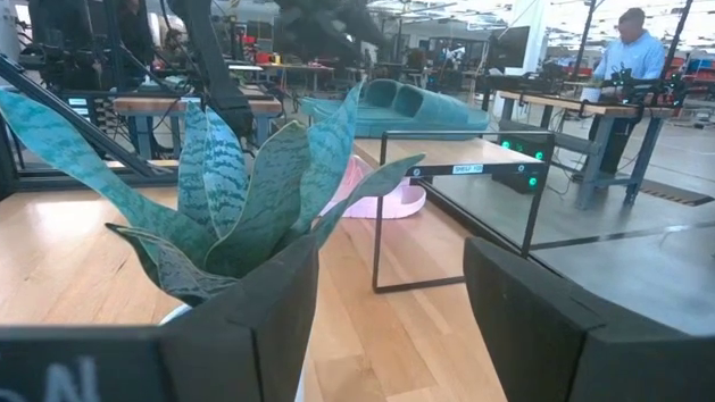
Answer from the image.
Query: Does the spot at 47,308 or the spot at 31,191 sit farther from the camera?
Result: the spot at 31,191
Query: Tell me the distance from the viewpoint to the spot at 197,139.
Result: 23.6 cm
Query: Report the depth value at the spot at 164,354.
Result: 3.8 cm
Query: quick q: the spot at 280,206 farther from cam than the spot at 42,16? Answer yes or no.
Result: no
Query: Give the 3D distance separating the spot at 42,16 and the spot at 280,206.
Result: 226.2 cm
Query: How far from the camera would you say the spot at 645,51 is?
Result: 308.7 cm
